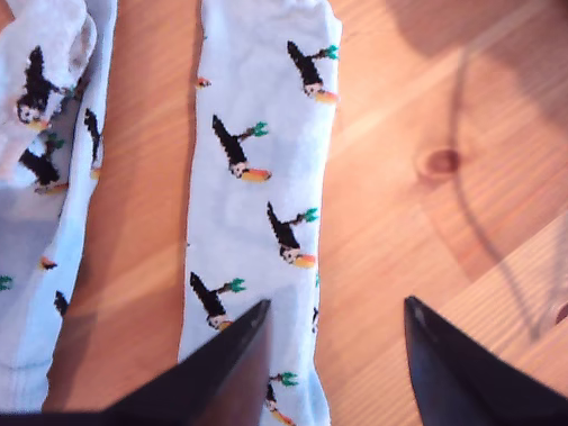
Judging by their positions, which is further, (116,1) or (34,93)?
(116,1)

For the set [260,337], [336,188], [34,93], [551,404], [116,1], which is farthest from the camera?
[336,188]

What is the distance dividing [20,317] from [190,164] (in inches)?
3.17

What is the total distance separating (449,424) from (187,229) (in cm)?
12.9

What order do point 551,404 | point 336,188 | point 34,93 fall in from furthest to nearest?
point 336,188
point 34,93
point 551,404

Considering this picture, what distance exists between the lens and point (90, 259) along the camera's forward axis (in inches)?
8.18

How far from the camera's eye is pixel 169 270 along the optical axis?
8.36 inches

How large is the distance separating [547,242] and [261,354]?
0.583ft

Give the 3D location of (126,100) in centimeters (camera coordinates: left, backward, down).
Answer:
(6.2, -20.5, -4.4)

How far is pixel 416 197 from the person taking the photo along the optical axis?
8.86 inches

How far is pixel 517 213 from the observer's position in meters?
0.233

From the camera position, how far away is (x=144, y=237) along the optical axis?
0.210 meters

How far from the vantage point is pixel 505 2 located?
0.224m

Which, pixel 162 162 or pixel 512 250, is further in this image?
pixel 512 250

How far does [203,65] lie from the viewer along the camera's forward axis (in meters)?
0.195

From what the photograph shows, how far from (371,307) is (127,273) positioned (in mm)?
104

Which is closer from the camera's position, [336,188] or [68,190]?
[68,190]

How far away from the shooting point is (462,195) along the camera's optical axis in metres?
0.228

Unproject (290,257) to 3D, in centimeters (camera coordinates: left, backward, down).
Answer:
(-0.3, -19.4, 1.7)

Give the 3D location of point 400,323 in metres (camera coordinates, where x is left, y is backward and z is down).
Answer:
(-0.053, -0.229, 0.050)

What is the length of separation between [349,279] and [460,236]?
5.6 centimetres

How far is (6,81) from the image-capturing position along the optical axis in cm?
16.1

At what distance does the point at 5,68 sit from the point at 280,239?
0.343ft
